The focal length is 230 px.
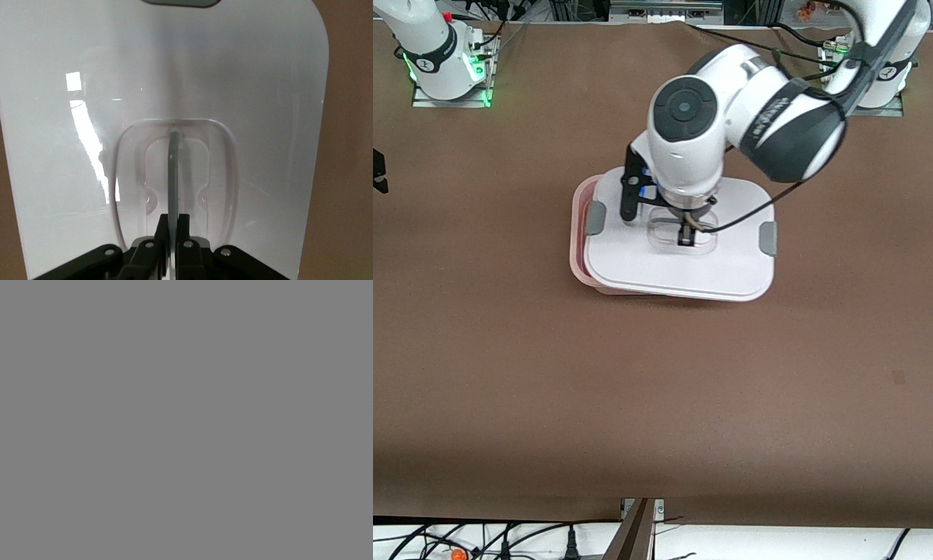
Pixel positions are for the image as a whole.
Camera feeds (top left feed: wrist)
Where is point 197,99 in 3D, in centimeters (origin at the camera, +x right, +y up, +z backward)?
(0.9, 4.2, -21.8)

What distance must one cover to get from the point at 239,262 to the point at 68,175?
19.2cm

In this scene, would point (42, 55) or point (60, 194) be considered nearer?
point (42, 55)

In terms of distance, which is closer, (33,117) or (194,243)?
(194,243)

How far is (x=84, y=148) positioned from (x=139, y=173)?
0.197 feet

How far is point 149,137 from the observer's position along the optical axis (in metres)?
0.220

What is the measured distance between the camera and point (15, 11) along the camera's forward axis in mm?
183

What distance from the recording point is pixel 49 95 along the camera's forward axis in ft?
0.675

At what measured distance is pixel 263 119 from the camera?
22.9 centimetres

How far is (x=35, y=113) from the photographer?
0.680ft

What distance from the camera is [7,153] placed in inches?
8.29

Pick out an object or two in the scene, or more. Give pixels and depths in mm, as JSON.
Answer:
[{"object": "thin upright handle", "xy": [174, 169], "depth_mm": 195}]

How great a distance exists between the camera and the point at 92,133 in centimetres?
22.0

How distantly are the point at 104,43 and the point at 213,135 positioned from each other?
5.18 inches

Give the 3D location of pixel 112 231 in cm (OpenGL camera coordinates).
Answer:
(-8.1, -9.4, -23.9)

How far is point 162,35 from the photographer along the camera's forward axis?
0.200m

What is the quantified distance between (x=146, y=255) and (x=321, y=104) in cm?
22.7

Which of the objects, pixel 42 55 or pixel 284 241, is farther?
pixel 284 241
